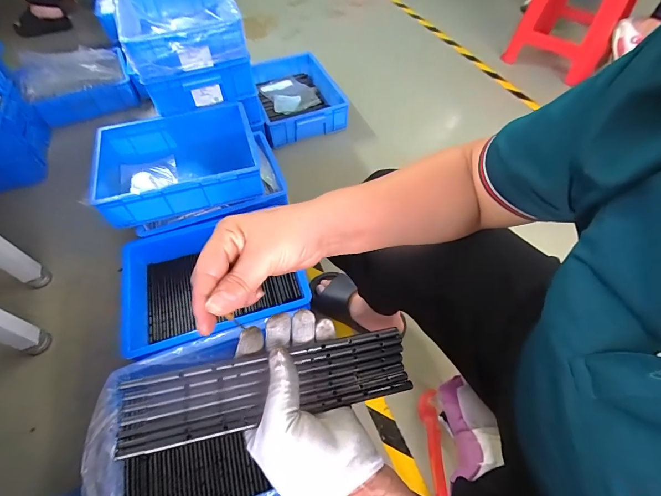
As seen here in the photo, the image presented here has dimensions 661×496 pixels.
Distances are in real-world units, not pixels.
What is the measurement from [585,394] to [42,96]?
1752 mm

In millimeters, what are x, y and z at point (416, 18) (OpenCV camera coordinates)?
(532, -1418, 2083)

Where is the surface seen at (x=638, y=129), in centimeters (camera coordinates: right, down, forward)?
(16.9, -6.5, 18.5)

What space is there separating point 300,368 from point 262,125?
103.1 centimetres

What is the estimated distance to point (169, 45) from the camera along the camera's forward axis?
888 millimetres

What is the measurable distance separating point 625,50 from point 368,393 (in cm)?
168.7

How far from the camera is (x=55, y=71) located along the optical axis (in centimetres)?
134.7

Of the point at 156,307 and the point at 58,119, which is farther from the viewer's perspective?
the point at 58,119

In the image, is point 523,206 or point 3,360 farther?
point 3,360

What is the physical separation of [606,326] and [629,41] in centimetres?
161.4

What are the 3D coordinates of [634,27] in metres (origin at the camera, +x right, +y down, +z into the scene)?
(1.051, -0.763, 1.166)

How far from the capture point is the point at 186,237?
0.91 metres

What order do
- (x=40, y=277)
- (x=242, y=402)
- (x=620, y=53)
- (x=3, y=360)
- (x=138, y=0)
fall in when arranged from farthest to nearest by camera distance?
(x=620, y=53)
(x=138, y=0)
(x=40, y=277)
(x=3, y=360)
(x=242, y=402)

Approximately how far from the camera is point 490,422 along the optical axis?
47.2cm

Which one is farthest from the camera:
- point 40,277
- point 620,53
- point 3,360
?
point 620,53

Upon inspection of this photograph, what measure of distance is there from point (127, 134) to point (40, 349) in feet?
2.01

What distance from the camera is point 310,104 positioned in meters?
1.32

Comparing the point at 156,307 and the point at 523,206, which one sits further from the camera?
the point at 156,307

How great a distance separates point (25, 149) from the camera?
3.803ft

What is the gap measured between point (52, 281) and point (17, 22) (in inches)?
78.59

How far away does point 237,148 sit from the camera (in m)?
1.09

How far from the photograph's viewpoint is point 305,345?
0.933ft

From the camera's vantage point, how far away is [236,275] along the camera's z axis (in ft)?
0.82
